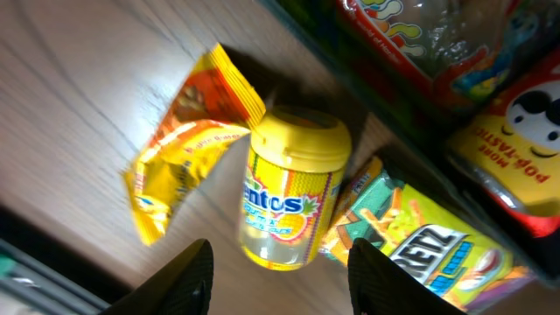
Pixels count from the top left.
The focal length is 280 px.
<question>side-to-side offset of the yellow packet at [189, 153] from fingertips
Use metres.</question>
<answer>left: 0.052</answer>
<question>Please say distance from gripper finger tip until the green pretzel packet at [430, 245]. Use metres. Number only.</question>
<answer>0.139</answer>
<question>Compute the lateral displacement of the red packet at [525, 150] from the center of the fingertips. Use metres.</question>
<answer>right: 0.118</answer>
<question>In the eye-in-hand camera, how far vertically is the yellow packet at [189, 153] from the gripper's approach line (metres)?</question>
<answer>up: 0.003</answer>
<question>in gripper frame, up/down to the red packet at [525, 150] (metres)?</question>
<answer>up: 0.018</answer>
<question>Give me the depth of the red packet at [525, 150]. Use metres. Number only.</question>
<answer>0.133</answer>
